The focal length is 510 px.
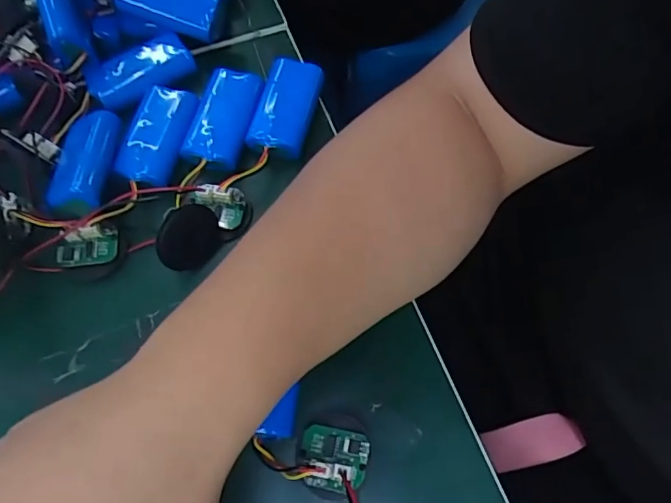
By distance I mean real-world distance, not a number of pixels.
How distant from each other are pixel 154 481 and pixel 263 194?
20.1cm

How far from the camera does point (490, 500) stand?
0.253 meters

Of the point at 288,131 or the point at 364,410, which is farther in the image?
the point at 288,131

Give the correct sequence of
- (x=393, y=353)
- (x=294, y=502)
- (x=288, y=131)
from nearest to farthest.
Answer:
(x=294, y=502) < (x=393, y=353) < (x=288, y=131)

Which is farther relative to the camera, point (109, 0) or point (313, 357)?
point (109, 0)

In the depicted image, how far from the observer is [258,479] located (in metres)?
0.249

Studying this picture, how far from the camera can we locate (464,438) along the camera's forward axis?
0.263 m

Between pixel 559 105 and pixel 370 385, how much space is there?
0.168m

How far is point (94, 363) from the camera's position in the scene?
0.913 feet

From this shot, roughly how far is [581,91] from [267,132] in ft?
0.576

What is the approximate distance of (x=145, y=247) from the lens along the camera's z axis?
0.302 m

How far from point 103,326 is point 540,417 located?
302 mm

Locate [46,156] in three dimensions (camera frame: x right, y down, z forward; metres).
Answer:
(-0.174, -0.058, 0.310)

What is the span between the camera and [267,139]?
31.4cm

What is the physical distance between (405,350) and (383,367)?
16 mm

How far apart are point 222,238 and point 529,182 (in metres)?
0.184

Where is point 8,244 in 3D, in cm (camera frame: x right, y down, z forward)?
(-18.0, -0.4, 28.5)

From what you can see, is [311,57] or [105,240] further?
[311,57]

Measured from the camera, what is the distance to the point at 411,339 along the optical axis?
0.909ft

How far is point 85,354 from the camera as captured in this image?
0.914ft

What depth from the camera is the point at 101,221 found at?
0.952 ft

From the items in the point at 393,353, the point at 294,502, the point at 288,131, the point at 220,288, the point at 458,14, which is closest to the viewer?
the point at 220,288

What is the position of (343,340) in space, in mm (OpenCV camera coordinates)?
(4, 41, 237)
